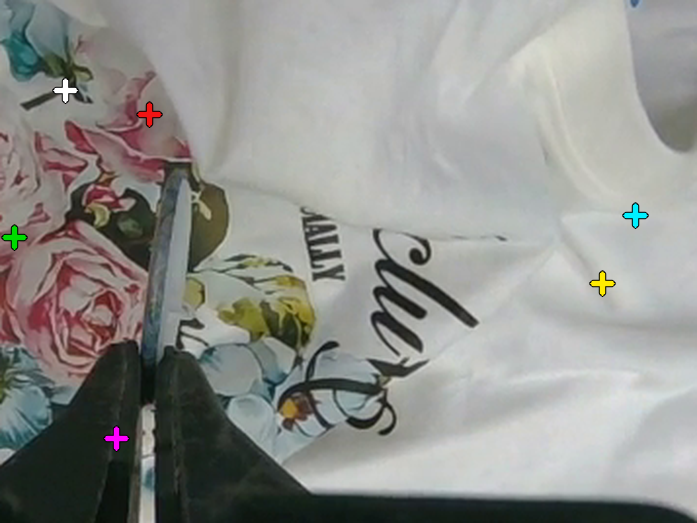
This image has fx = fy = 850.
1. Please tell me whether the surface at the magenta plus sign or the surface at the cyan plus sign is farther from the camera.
the surface at the cyan plus sign
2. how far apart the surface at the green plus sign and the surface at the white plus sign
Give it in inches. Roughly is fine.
2 inches
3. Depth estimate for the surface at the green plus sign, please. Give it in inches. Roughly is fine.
11 inches
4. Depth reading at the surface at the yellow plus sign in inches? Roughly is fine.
12 inches
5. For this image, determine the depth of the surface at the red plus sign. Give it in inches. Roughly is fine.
10 inches
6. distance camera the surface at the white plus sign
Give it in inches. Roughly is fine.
9 inches
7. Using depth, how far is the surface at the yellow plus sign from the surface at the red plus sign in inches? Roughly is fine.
6 inches
